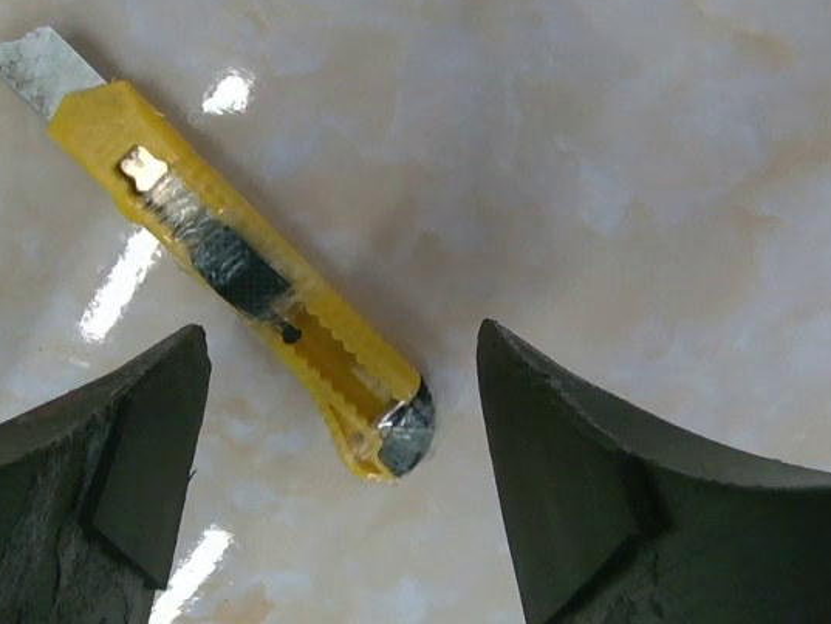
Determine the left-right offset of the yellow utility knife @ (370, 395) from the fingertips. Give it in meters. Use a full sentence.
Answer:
The sideways correction needed to align the end effector with the yellow utility knife is 0.007 m to the right.
